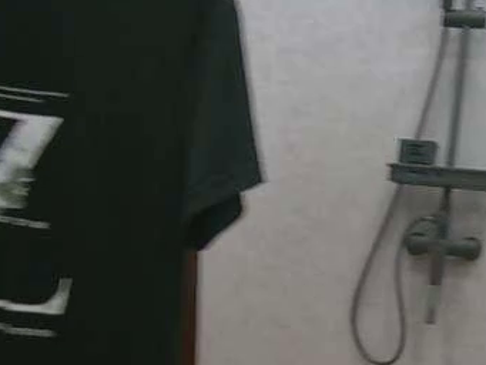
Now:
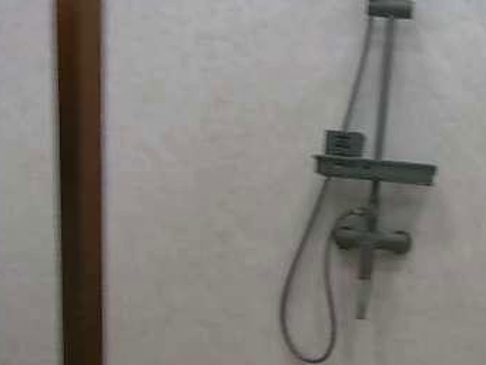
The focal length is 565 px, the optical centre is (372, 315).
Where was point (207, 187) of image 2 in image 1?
[285, 194]
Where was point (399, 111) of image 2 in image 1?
[471, 119]
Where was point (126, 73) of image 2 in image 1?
hidden
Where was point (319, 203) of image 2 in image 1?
[392, 209]
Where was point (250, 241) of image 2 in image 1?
[324, 246]
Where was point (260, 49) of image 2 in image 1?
[337, 62]
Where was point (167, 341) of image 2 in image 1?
[244, 340]
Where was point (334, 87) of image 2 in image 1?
[407, 97]
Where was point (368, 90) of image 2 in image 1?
[441, 99]
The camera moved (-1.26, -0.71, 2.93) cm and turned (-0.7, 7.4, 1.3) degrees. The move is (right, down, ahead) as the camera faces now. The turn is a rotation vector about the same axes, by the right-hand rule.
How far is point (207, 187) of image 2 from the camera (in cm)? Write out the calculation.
Same point in image 1: (285, 194)
Lens distortion: small
Corrected for the turn = (285, 194) rotated by (0.7, -7.4, -1.3) degrees = (205, 186)
Shift in x = 205 - 207 = -2 px, too small to triangulate
Depth by eye ≈ 142.3 cm
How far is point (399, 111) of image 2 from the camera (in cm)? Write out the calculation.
Same point in image 1: (471, 119)
Lens distortion: small
Corrected for the turn = (471, 119) rotated by (0.7, -7.4, -1.3) degrees = (393, 113)
Shift in x = 393 - 399 = -6 px, too small to triangulate
Depth by eye ≈ 134.9 cm
